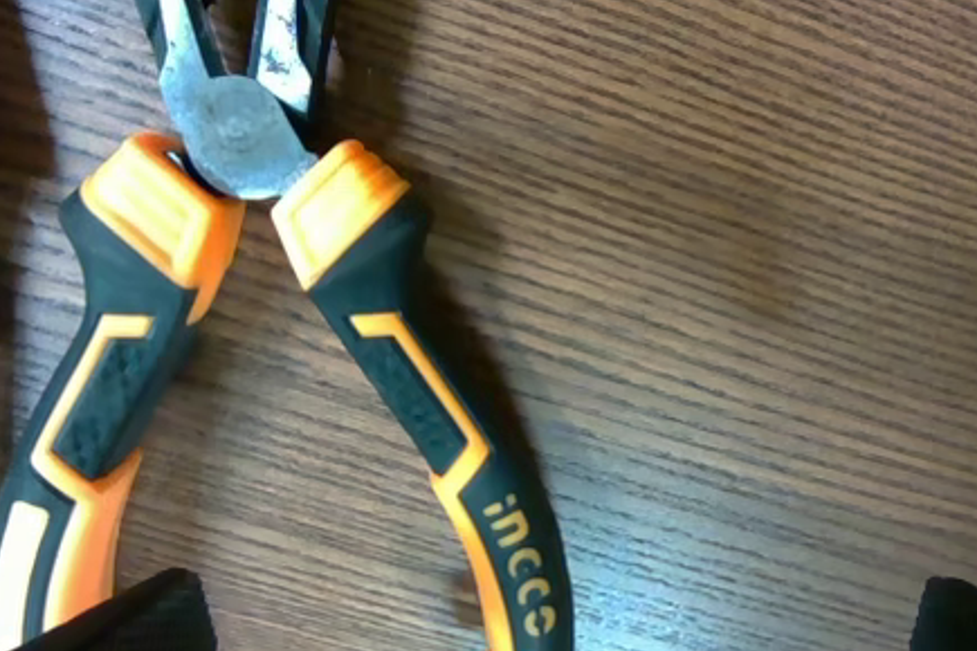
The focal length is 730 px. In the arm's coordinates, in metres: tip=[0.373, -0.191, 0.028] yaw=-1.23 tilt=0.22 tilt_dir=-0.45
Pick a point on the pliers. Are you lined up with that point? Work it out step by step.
Pliers: at (153, 212)
Spot straight below the gripper: (544, 536)
Error right in the picture ≈ -0.051 m
Error up in the picture ≈ 0.050 m
Picture right, in the arm's axes = (cos(yaw), sin(yaw)) = (cos(-1.23), sin(-1.23)) = (0.334, -0.942)
Picture up, in the arm's axes = (-sin(yaw), cos(yaw)) = (0.942, 0.334)
Move = error right × picture right + error up × picture up = -0.051 × (0.334, -0.942) + 0.050 × (0.942, 0.334) = (0.030, 0.065) m
New position = tip + move = (0.373, -0.191) + (0.030, 0.065) = (0.403, -0.126) m
Length of the move = √(0.030² + 0.065²) = 0.072 m
Lined up (within 0.02 m)? 0.072 ≥ 0.02, so no
